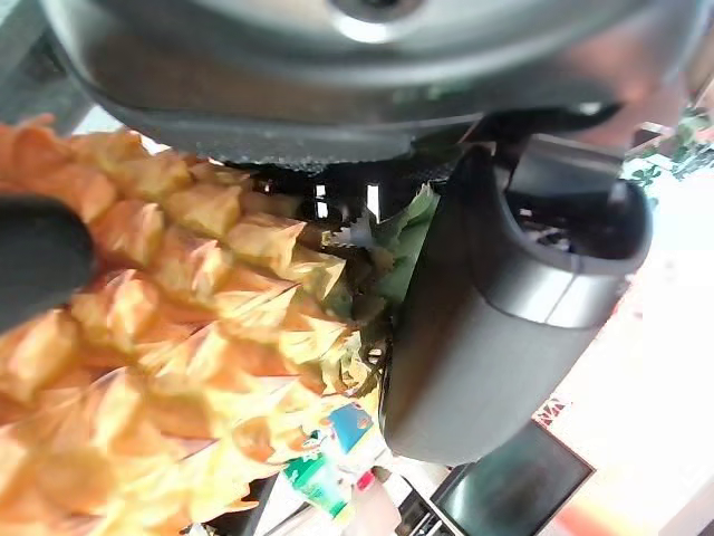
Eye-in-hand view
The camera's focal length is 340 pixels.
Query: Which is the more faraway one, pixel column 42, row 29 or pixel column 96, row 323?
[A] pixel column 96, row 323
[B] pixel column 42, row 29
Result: B
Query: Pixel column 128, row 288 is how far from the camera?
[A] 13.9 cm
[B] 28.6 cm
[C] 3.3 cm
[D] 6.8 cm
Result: D
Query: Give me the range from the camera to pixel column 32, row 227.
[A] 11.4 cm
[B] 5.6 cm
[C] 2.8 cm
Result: B
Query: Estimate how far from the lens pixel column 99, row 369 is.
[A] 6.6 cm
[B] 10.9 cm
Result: A
